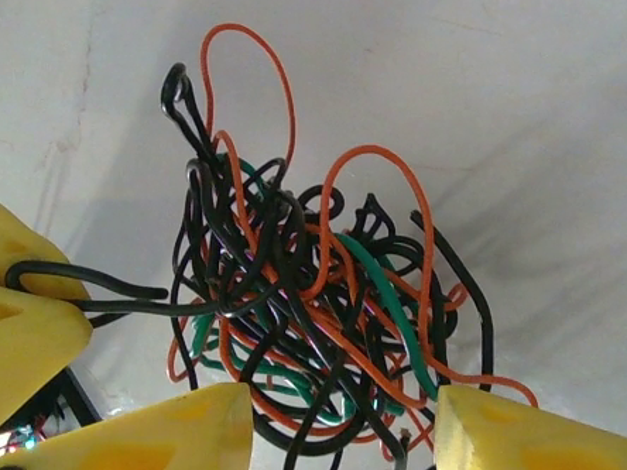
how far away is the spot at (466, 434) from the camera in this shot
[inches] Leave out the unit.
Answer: 3.0
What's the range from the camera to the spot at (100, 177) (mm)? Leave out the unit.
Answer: 356
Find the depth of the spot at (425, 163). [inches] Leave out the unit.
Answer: 7.2
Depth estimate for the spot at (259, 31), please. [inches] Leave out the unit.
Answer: 9.4
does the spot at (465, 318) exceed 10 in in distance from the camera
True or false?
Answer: False
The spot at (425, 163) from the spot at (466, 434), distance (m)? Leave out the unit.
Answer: 0.120
